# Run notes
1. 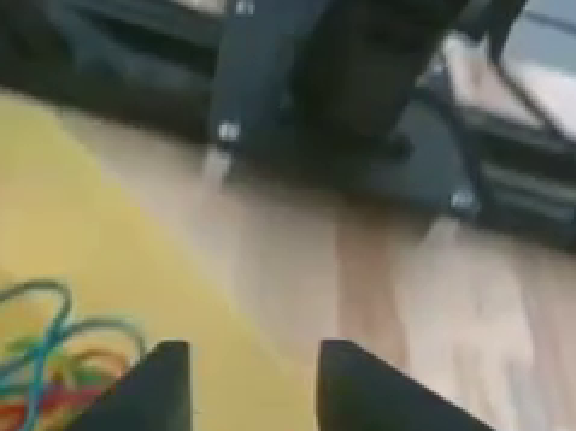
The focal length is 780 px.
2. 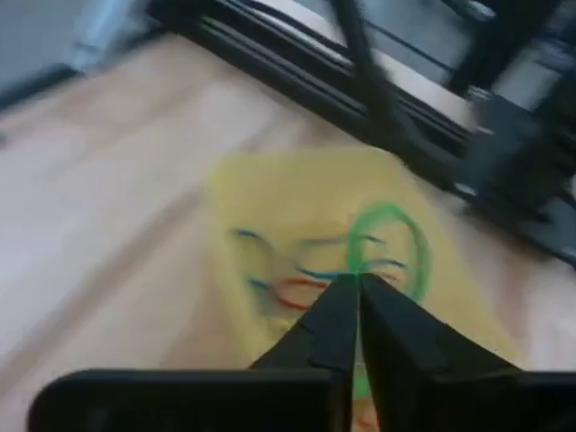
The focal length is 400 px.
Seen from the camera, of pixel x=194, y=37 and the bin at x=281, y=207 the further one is pixel x=194, y=37.
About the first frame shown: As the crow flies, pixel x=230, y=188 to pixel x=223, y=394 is 105mm.
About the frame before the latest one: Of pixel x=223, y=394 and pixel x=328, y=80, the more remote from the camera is pixel x=328, y=80.
